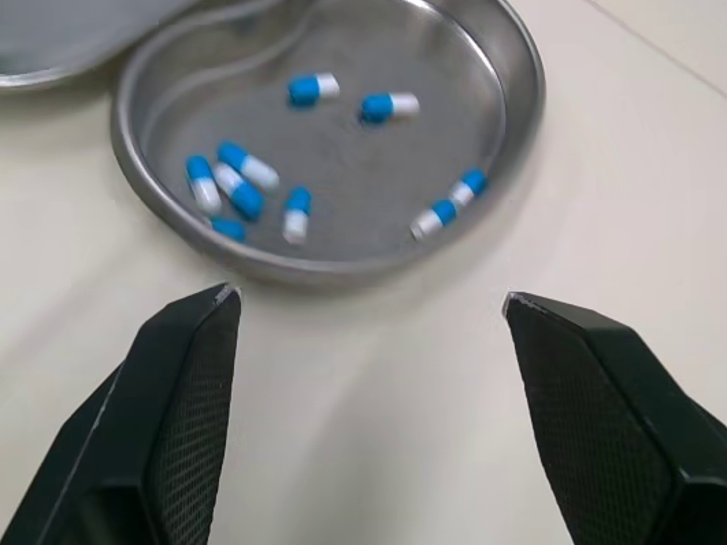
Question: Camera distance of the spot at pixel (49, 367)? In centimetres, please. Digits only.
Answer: 13.6

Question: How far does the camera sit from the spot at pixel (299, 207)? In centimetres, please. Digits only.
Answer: 17.7

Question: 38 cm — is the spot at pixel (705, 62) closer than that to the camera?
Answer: Yes.

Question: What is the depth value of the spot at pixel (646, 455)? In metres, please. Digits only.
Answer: 0.063

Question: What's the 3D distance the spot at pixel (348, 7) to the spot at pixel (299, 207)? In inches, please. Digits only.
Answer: 3.9

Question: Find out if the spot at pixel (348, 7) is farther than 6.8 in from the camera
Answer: Yes.

